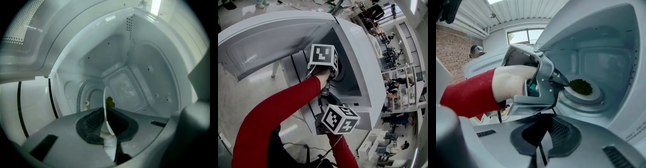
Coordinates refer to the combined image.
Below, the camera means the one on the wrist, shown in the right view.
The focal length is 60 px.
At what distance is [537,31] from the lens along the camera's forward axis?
62.58 inches

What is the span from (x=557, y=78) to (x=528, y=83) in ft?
0.219

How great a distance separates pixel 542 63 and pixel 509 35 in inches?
91.69

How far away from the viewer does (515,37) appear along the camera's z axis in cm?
156.4

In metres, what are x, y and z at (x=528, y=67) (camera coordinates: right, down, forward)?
(-0.023, -0.029, 0.104)

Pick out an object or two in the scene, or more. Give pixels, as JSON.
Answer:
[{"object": "white plate", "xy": [572, 92]}, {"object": "round turntable", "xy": [595, 99]}]

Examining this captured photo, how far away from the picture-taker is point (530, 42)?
1.719 meters

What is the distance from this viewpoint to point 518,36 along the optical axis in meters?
1.559

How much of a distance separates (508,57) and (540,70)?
87 millimetres

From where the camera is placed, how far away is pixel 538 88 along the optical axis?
87mm

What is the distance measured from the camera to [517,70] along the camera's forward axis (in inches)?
3.82

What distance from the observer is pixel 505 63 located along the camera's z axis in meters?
0.123

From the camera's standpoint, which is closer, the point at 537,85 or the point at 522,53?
the point at 537,85

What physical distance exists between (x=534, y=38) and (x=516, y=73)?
7.209 feet

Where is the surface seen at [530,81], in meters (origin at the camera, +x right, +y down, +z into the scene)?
(-0.017, -0.003, 0.093)

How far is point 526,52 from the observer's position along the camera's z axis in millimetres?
105
